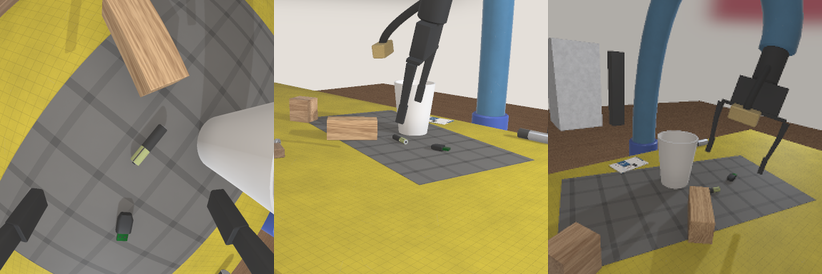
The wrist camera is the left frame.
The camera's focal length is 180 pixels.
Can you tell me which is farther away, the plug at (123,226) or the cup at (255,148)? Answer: plug
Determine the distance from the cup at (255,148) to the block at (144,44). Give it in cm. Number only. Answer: 11
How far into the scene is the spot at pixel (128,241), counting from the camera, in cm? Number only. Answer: 18
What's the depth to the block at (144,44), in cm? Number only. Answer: 13
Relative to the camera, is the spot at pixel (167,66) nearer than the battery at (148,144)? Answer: Yes.
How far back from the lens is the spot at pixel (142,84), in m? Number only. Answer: 0.14
